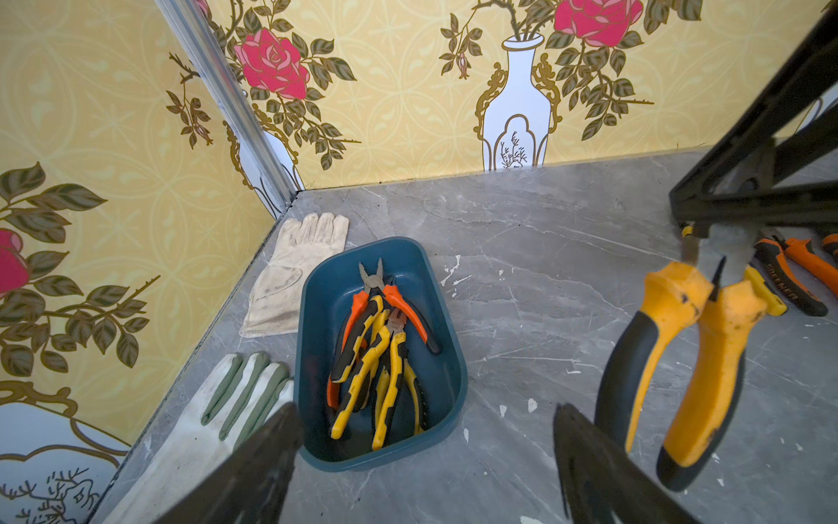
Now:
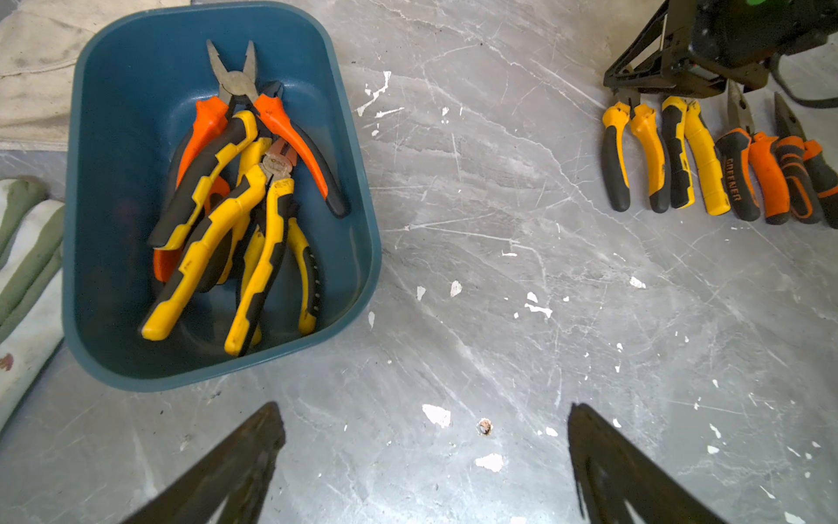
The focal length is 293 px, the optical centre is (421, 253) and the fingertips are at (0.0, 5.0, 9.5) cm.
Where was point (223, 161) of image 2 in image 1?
[367, 326]
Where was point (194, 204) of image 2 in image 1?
[354, 353]
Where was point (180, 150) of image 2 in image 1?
[344, 323]
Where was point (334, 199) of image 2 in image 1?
[432, 342]
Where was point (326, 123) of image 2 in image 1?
[422, 294]
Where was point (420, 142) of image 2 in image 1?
[486, 295]
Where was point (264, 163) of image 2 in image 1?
[388, 324]
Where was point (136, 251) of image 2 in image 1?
[317, 388]
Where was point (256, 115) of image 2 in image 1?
[383, 297]
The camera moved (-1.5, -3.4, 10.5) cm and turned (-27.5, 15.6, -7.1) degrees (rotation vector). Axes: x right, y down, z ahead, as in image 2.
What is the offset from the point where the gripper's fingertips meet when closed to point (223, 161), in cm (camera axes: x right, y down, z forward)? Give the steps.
Match in image 1: (367, 326)
Lens distortion: small
Corrected for the turn = (367, 326) rotated by (27.5, -15.6, 7.1) degrees = (276, 169)
Parallax in x = 276 - 223 = 53 px
Pixels from centre = 276 - 421 = -145 px
Depth = (focal length × move right - pixels from centre × move ahead) / parallax = (293 × (-1.5) - (-145) × 10.5) / 53 = (-439.5 - (-1522.5)) / 53 = 1083 / 53 = 20.4 cm
Right of the camera ≈ -13.9 cm
Down from the camera ≈ -6.0 cm
Offset = (right, down, depth) - fingertips = (-13.9, -6.0, 20.4) - (0.0, 5.0, 9.5) = (-13.9, -11.0, 10.9) cm
Is that point where the fingertips would close? no
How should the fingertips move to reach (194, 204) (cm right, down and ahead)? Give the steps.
Match in image 1: (354, 353)
Lens distortion: small
Corrected for the turn = (354, 353) rotated by (27.5, -15.6, 7.1) degrees = (261, 196)
Parallax in x = 261 - 194 = 67 px
Pixels from centre = 261 - 421 = -160 px
Depth = (focal length × move right - pixels from centre × move ahead) / parallax = (293 × (-1.5) - (-160) × 10.5) / 67 = (-439.5 - (-1680)) / 67 = 1240.5 / 67 = 18.5 cm
Right of the camera ≈ -14.4 cm
Down from the camera ≈ -2.9 cm
Offset = (right, down, depth) - fingertips = (-14.4, -2.9, 18.5) - (0.0, 5.0, 9.5) = (-14.4, -7.9, 9.0) cm
Is that point where the fingertips would close? no
